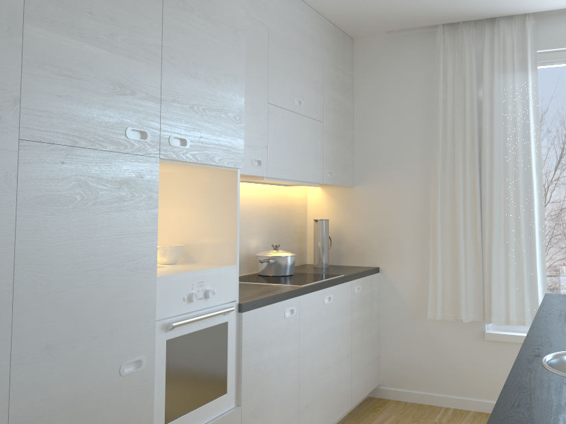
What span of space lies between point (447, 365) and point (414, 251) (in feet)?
2.69

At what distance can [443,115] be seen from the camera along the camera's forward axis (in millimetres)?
4234

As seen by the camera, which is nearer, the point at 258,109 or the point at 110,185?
the point at 110,185

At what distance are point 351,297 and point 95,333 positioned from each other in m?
2.30

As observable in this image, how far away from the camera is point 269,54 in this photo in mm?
3357

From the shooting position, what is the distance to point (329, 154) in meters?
4.16

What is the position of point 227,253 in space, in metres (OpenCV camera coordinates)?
(-0.25, 0.18, 2.73)

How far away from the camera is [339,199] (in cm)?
465

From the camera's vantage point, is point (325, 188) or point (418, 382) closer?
point (418, 382)

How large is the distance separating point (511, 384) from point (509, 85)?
3.03 meters

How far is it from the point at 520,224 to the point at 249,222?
179cm

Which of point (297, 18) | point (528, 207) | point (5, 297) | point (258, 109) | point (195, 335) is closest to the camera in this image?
point (5, 297)

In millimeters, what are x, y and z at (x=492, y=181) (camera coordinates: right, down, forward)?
(1421, -207, 4037)

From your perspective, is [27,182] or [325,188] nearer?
[27,182]

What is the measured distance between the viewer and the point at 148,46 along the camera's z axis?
83.4 inches

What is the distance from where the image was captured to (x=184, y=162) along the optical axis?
235cm

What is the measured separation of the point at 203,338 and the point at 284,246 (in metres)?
1.97

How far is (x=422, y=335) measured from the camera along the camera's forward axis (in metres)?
4.36

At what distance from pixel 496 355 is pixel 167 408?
104 inches

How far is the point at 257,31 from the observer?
323 cm

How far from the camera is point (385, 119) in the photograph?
14.7 feet

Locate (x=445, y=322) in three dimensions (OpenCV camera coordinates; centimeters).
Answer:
(115, 78, 429)

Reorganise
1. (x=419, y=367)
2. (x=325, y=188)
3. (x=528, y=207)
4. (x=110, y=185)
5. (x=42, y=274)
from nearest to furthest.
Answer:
(x=42, y=274)
(x=110, y=185)
(x=528, y=207)
(x=419, y=367)
(x=325, y=188)
